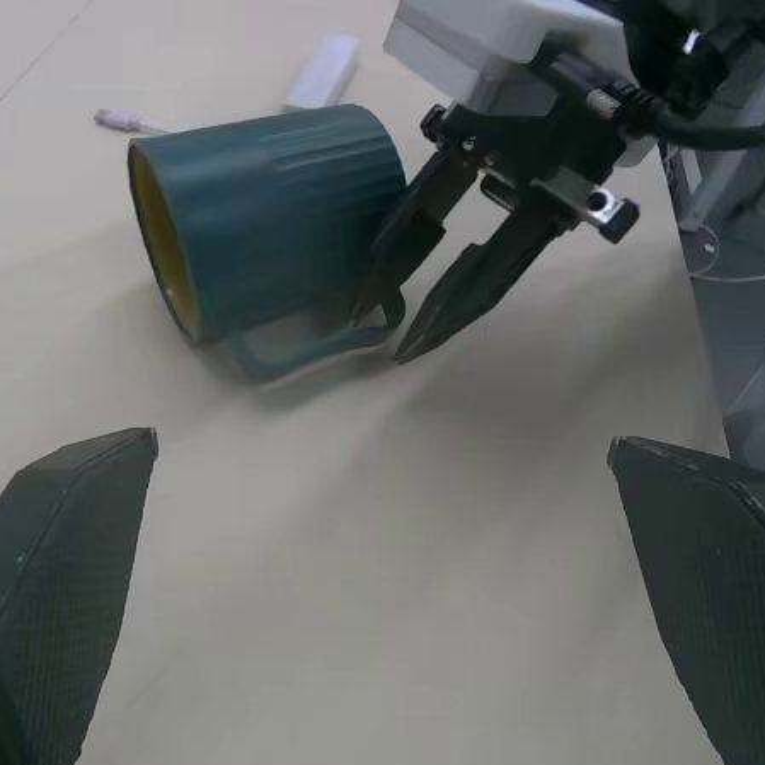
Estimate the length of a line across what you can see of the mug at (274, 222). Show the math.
Actual size ~ 9.9 cm
Edges: (257, 120), (299, 370)
Size in pixels = sqrt((299 - 257)**2 + (370 - 120)**2) = 254 px
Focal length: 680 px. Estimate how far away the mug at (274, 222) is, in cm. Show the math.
Depth = focal length * actual size / size in pixels = 680 * 9.9 / 254 = 26.5 cm
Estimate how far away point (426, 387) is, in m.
0.29
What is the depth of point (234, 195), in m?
0.24
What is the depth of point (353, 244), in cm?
27.0
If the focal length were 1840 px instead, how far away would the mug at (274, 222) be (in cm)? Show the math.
Depth = focal length * actual size / size in pixels = 1840 * 9.9 / 254 = 71.7 cm
